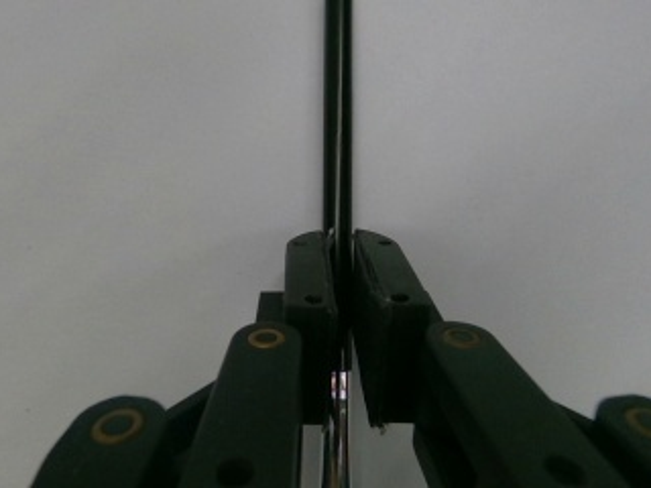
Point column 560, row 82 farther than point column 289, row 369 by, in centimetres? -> 5.9
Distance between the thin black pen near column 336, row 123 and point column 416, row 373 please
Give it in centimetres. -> 6.7
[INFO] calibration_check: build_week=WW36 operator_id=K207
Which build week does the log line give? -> WW36
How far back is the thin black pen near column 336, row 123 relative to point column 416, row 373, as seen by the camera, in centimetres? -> 3.9
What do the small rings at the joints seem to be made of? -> Brass-coloured metal
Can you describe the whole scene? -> Two dark, jointed gripper fingers reach in from the bottom and close around a slim black rod that runs up to the top edge. The part of the rod below the fingertips looks shiny and silvery. Behind everything is a plain, pale grey surface.
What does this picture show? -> A dark robotic gripper holds a thin, glossy black rod-like object upright in the frame, against a plain pale grey background.
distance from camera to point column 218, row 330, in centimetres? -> 11.0
